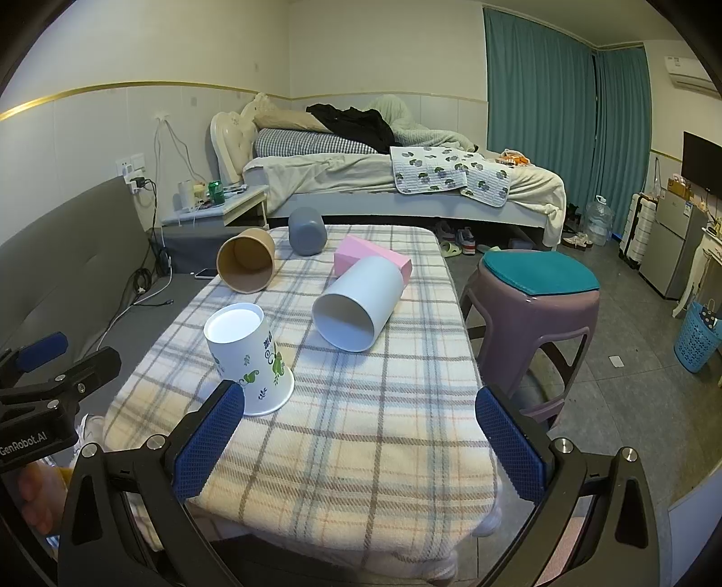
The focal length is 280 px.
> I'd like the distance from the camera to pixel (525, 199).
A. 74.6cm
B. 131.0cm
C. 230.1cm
B.
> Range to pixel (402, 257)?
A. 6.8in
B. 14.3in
B.
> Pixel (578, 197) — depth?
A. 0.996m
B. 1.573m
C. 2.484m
C.
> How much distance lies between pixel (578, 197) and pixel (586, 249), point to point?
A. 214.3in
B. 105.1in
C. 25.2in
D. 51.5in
D.
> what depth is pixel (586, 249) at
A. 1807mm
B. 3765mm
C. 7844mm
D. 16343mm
A.
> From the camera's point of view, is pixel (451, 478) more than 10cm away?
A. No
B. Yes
B.
